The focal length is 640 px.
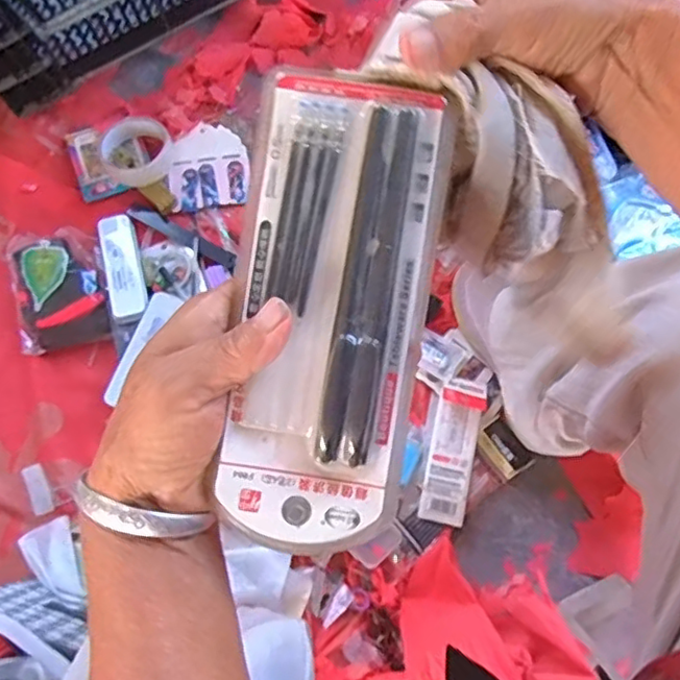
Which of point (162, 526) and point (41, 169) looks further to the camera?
point (41, 169)

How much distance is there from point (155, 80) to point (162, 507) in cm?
74.4

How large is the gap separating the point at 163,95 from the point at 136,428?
2.302 ft

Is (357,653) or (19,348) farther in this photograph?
(19,348)

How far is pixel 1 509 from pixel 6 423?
3.79 inches

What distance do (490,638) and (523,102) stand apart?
52.7cm

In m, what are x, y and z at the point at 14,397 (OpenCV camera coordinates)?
(-0.382, 0.068, 0.744)

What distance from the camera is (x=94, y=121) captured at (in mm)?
825

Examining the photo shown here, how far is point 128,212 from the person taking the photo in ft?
2.547

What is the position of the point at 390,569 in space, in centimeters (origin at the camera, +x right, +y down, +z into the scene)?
(5.6, 25.4, 70.1)

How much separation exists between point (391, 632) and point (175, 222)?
0.541 m

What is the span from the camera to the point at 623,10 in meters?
0.257

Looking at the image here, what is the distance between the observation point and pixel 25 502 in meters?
0.727

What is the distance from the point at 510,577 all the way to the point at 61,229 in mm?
671

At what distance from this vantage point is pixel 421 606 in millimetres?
673

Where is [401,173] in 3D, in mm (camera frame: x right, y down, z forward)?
(24, -66, 251)

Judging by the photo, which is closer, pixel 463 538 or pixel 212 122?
pixel 463 538

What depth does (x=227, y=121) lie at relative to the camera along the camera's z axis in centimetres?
81.6

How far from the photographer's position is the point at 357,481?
0.844 ft

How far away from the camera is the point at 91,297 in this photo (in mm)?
760

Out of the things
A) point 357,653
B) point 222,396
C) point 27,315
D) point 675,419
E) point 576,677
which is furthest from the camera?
point 27,315

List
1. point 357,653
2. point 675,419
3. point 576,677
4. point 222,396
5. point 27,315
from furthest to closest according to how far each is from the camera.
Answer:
1. point 27,315
2. point 357,653
3. point 576,677
4. point 675,419
5. point 222,396

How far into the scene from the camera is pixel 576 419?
0.517 meters
